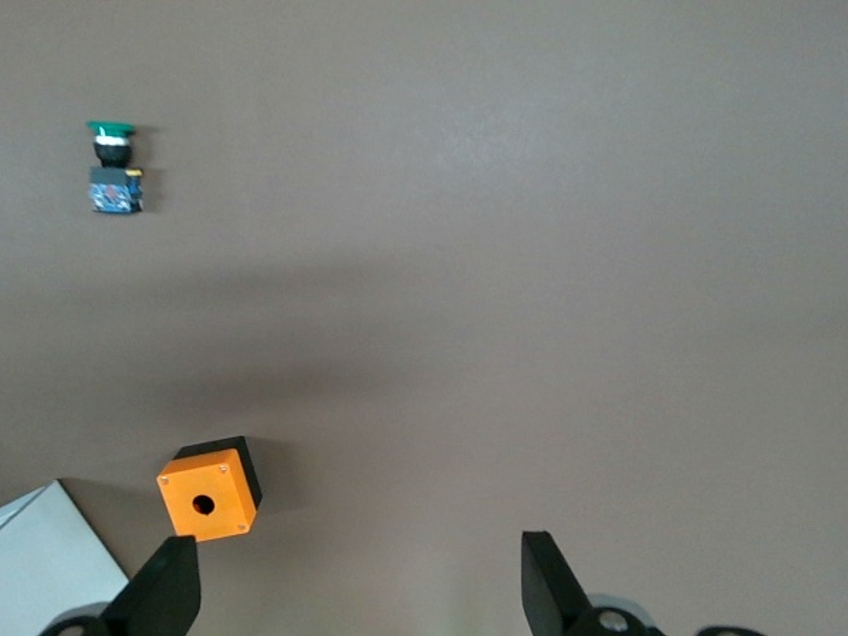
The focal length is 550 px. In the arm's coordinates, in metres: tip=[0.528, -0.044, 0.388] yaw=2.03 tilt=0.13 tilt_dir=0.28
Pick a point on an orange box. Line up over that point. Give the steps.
Orange box: pixel (209, 483)
Going straight down, the gripper lands at: (390, 306)
Offset right in the image ≈ -0.175 m
Offset up in the image ≈ -0.159 m
Image right, in the arm's axes = (cos(yaw), sin(yaw)) = (cos(2.03), sin(2.03)) = (-0.443, 0.896)
Image up, in the arm's axes = (-sin(yaw), cos(yaw)) = (-0.896, -0.443)
Move = offset right × image right + offset up × image up = -0.175 × (-0.443, 0.896) + (-0.159) × (-0.896, -0.443) = (0.220, -0.086) m
Goal = tip + move = (0.528, -0.044) + (0.220, -0.086) = (0.748, -0.130) m
Length of the move = √(0.220² + (-0.086)²) = 0.236 m
Lined up before moving (within 0.02 m)? 0.236 ≥ 0.02, so no
